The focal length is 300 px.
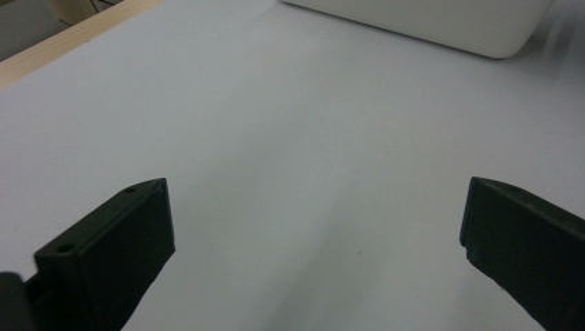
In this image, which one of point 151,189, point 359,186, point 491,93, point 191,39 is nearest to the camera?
point 151,189

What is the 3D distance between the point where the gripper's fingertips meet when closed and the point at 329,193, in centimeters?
9.3

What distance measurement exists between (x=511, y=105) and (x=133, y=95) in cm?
33.1

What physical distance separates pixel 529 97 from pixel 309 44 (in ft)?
0.674

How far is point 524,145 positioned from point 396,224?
4.96 inches

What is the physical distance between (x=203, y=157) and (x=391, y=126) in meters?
0.149

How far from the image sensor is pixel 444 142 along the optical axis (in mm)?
228

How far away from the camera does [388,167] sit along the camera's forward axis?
21.6cm

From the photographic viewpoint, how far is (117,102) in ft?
0.876

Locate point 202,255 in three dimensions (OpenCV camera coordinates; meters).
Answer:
(-0.055, 0.055, 0.181)

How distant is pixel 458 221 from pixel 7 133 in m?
0.353

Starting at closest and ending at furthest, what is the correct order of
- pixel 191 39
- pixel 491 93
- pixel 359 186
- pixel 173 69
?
pixel 359 186
pixel 491 93
pixel 173 69
pixel 191 39

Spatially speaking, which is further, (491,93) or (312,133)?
(491,93)

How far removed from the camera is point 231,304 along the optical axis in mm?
164

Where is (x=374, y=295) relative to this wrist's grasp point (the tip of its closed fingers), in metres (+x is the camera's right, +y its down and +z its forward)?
(0.036, 0.064, 0.051)

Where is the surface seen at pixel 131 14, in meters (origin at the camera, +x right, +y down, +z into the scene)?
(-0.218, -0.205, 0.403)

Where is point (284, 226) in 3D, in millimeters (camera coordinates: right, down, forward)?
(-5, 39, 191)

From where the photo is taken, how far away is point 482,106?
0.819ft

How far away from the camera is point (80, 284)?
0.183 ft

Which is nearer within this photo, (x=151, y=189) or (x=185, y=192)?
(x=151, y=189)

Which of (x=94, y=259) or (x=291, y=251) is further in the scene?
(x=291, y=251)

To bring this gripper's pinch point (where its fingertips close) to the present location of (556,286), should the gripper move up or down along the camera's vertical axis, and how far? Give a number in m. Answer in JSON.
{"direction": "down", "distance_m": 0.019}

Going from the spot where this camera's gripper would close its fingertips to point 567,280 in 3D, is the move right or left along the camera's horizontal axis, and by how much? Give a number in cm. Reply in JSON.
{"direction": "right", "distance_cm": 5.0}

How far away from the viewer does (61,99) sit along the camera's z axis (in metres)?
0.272

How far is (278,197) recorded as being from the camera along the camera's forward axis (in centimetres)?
20.4

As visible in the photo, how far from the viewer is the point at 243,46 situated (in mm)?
315

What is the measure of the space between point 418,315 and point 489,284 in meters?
0.045
